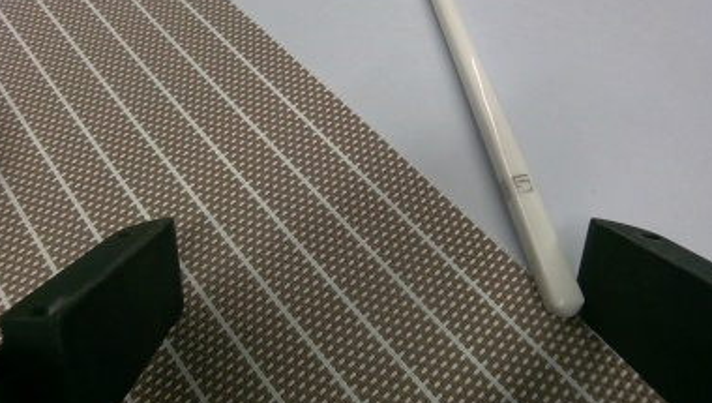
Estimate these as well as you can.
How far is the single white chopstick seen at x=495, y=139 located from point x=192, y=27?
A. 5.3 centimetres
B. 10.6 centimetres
B
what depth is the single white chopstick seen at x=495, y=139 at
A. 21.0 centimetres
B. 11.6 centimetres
B
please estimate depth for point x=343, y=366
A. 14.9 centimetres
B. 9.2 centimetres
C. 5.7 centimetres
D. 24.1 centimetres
B
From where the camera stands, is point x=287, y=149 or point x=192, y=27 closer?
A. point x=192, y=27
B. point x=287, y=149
B
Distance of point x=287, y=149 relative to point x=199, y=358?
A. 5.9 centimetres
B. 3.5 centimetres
A
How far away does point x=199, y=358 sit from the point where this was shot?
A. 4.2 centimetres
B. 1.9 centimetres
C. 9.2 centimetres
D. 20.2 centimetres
C
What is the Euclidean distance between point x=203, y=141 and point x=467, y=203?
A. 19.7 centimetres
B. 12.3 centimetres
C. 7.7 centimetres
C
